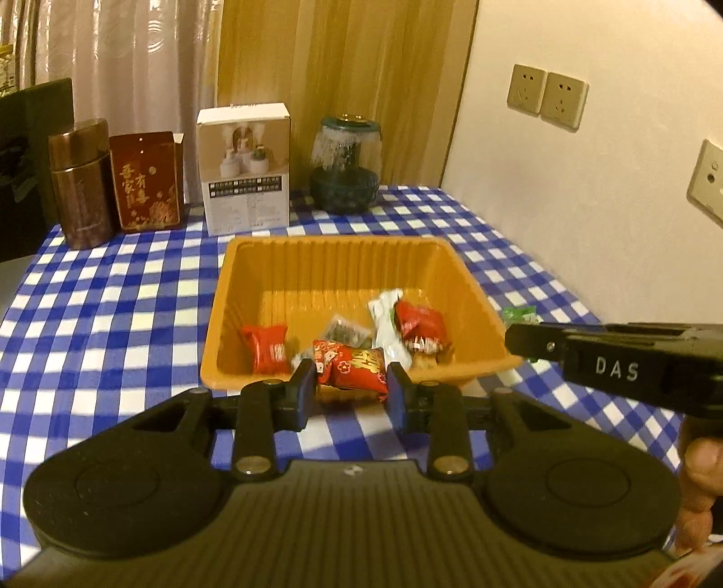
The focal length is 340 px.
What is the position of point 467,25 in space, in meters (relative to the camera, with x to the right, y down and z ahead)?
(0.245, -0.550, 0.523)

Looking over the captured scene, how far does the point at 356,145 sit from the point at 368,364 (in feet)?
1.428

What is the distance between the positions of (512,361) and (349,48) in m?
0.562

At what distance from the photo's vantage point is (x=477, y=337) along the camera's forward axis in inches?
12.77

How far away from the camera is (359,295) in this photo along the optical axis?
41.6 cm

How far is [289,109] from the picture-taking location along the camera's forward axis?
0.534 m

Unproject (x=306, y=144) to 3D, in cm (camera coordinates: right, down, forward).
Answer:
(-8.6, -26.2, 58.8)

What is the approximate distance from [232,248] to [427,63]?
1.765 ft

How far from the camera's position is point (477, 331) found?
0.326 metres

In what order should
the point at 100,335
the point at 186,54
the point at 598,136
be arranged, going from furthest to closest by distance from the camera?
the point at 186,54, the point at 598,136, the point at 100,335

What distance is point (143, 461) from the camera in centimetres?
5.3

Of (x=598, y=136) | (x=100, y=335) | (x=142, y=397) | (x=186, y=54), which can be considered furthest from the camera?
(x=186, y=54)

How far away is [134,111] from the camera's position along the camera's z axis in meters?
1.022

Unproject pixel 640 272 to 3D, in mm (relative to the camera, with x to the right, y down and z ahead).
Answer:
(414, -19, 351)

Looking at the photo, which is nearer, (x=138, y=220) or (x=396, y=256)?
(x=396, y=256)

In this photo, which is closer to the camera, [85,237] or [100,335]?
[100,335]

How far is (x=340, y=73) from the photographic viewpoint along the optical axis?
0.524m

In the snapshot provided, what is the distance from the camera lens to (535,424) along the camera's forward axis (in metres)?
0.075

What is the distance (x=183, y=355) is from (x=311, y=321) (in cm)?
14.5

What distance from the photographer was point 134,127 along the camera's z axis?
41.69 inches

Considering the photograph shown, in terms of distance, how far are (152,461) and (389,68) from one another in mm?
678

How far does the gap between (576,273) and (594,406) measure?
0.249 m
